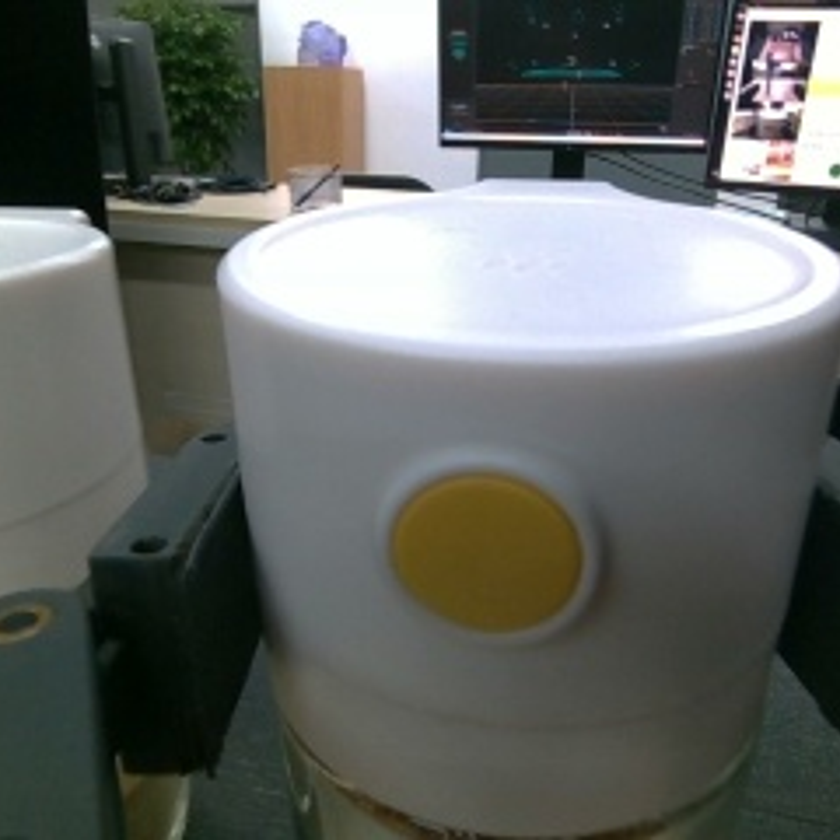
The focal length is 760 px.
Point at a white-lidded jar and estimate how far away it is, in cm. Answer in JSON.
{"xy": [537, 355], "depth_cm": 5.3}
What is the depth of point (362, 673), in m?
0.068
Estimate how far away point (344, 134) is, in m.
4.184
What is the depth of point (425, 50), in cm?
406.8
